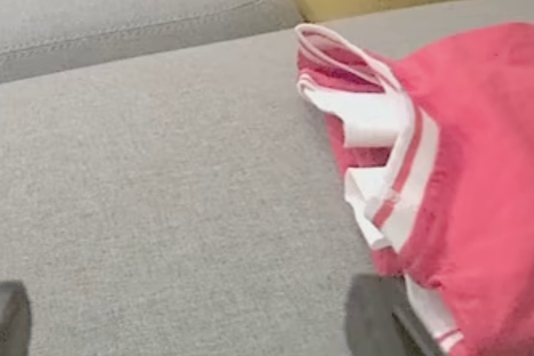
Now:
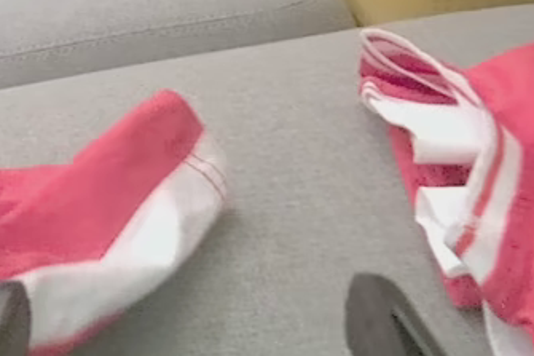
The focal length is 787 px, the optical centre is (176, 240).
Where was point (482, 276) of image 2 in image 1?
[399, 246]
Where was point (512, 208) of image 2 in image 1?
[429, 183]
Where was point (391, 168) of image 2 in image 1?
[326, 154]
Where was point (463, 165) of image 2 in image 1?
[386, 146]
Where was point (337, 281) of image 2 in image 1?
[273, 259]
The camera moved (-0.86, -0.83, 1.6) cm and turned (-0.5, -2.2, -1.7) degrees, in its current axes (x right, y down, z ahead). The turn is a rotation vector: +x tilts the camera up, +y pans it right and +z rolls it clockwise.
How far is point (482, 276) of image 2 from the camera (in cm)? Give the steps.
In image 1: (399, 246)
Lens distortion: small
Corrected for the turn = (399, 246) rotated by (0.5, 2.2, 1.7) degrees = (432, 246)
Shift in x = 432 - 482 = -50 px
Pixels from centre = 432 - 176 = 256 px
Depth = (focal length × move right - pixels from centre × move ahead) / shift = (787 × (-0.86) - 256 × 1.6) / (-50) = (-676.82 - 409.6) / (-50) = -1086.42 / (-50) = 21.7 cm
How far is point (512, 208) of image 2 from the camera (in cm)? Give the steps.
In image 1: (429, 183)
Lens distortion: small
Corrected for the turn = (429, 183) rotated by (0.5, 2.2, 1.7) degrees = (465, 183)
Shift in x = 465 - 512 = -47 px
Pixels from centre = 465 - 176 = 289 px
Depth = (focal length × move right - pixels from centre × move ahead) / shift = (787 × (-0.86) - 289 × 1.6) / (-47) = (-676.82 - 462.4) / (-47) = -1139.22 / (-47) = 24.2 cm
